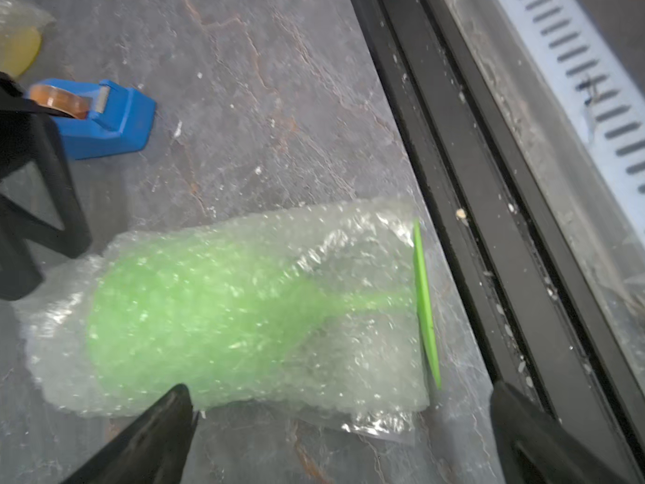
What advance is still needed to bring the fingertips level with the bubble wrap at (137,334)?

Around 5.0 cm.

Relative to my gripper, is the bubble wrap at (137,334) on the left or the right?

Left.

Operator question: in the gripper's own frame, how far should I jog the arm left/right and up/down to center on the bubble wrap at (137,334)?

Left: 10.1 cm and down: 3.3 cm.

